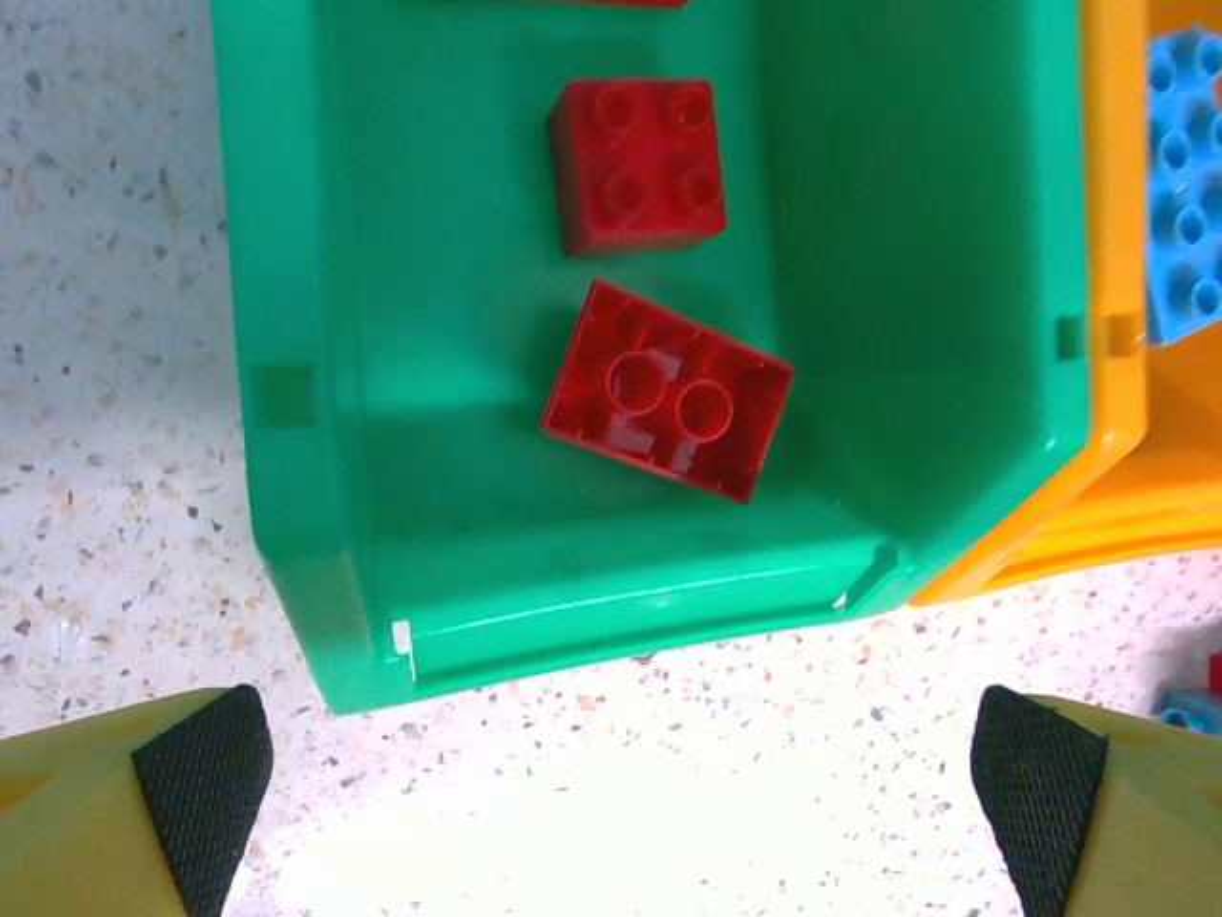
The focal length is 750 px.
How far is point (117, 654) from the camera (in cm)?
14.7
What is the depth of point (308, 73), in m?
0.082
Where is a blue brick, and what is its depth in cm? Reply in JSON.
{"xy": [1186, 58], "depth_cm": 15.8}
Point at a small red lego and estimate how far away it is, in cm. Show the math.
Location: (655, 392)
Edges: (568, 354), (773, 431)
Span in pixels = sqrt((773 - 568)**2 + (431 - 354)**2) = 219 px
True span ~ 4.6 cm
Distance from the camera = focal length * true span / span in pixels = 750 * 4.6 / 219 = 15.8 cm
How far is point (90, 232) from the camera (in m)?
0.142
